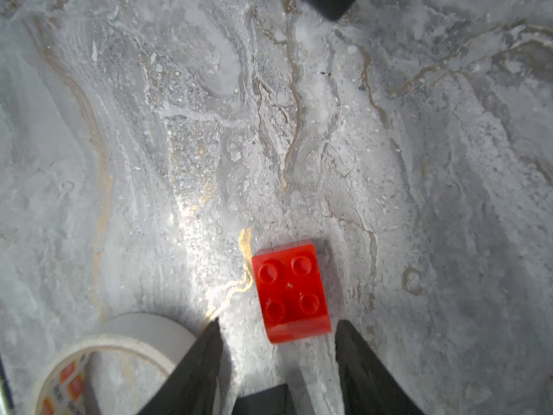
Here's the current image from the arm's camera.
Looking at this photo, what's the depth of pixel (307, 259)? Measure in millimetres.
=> I'd say 110 millimetres.
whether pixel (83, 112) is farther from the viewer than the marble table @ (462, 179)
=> Yes
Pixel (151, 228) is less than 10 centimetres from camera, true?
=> No
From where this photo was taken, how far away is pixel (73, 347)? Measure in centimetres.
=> Depth: 11.6 centimetres.
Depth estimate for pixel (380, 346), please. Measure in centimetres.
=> Estimated at 12.6 centimetres.
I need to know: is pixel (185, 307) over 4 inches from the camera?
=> Yes
